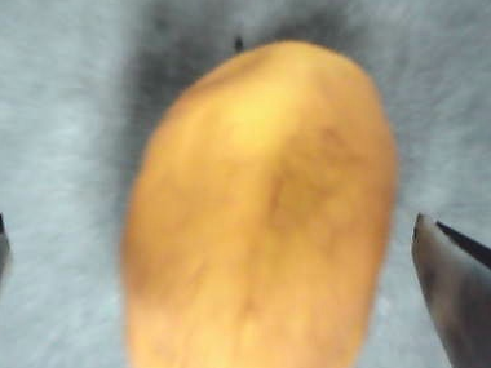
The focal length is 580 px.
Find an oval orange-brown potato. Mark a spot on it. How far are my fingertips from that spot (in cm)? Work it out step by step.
Where the fingertips would meet: pixel (212, 229), depth ≈ 13.4 cm
Oval orange-brown potato: pixel (264, 189), depth ≈ 10.8 cm
Ahead = object depth - fingertip depth = 10.8 - 13.4 = -2.6 cm
Right of the fingertips ≈ 1.0 cm
Down from the fingertips ≈ -1.2 cm
Total distance = sqrt(ahead^2 + right^2 + down^2) = sqrt((-2.6)^2 + 1.0^2 + (-1.2)^2) = 3.0 cm
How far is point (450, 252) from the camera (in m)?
0.12
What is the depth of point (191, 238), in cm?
11.1
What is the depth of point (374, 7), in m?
0.17
